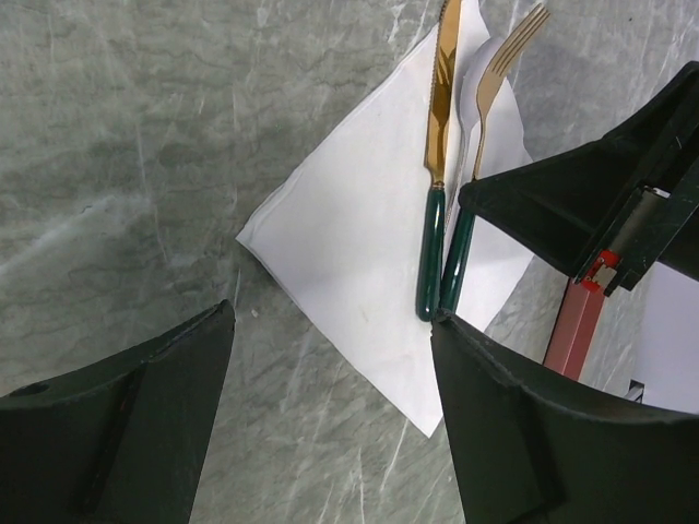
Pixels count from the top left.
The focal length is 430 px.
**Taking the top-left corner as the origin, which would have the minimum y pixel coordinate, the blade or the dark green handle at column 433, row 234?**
The blade

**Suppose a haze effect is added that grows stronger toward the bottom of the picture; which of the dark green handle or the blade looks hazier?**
The dark green handle

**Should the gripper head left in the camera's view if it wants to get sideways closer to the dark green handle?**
No

